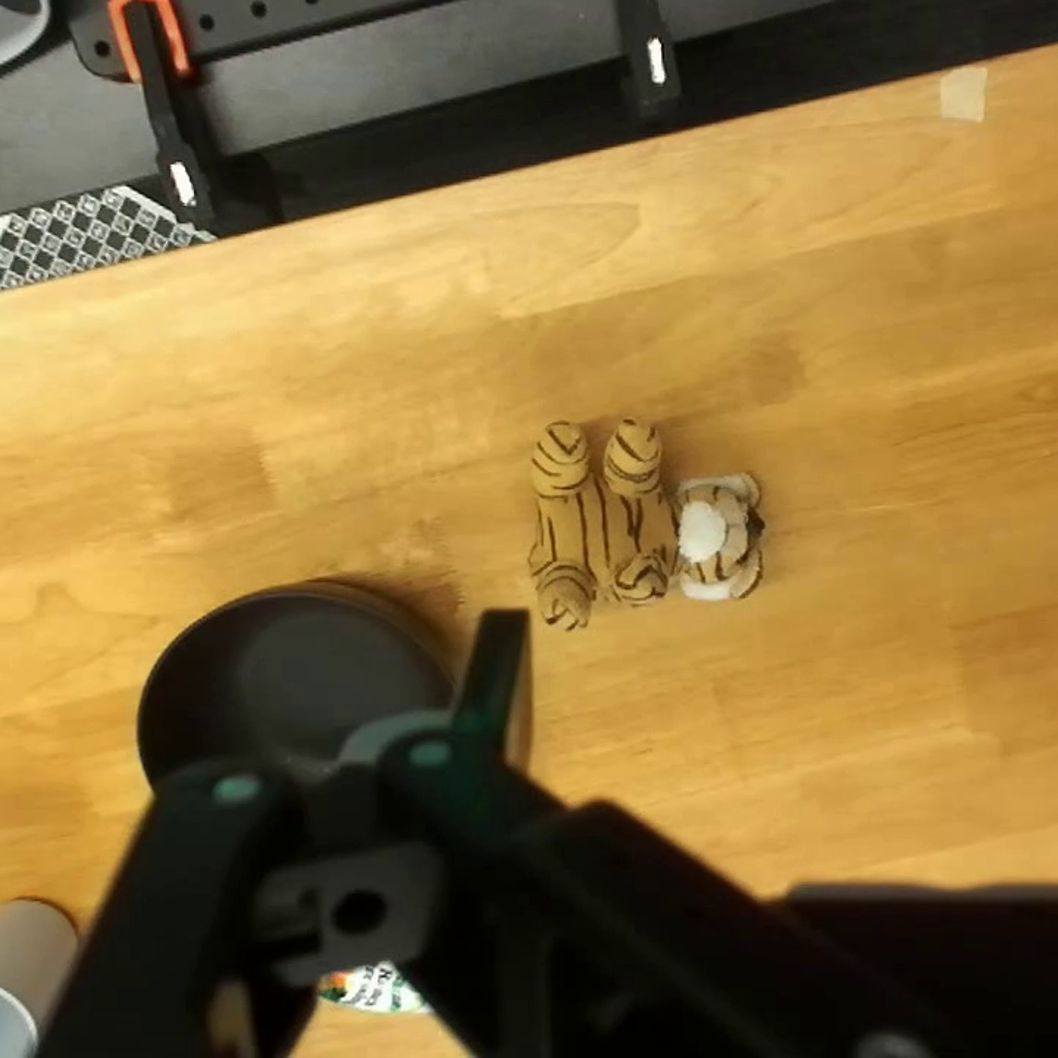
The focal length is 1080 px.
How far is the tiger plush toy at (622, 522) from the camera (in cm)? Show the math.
Actual size ≈ 11.8 cm
Opposite edges: (536, 526), (756, 517)
Size in pixels = √((756 - 536)² + (526 - 517)²) = 220 px
Distance from the camera = focal length · actual size / size in pixels = 1080 · 11.8 / 220 = 57.9 cm
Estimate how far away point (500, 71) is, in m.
0.54
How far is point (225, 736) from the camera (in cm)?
62.5
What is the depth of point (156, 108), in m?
0.51
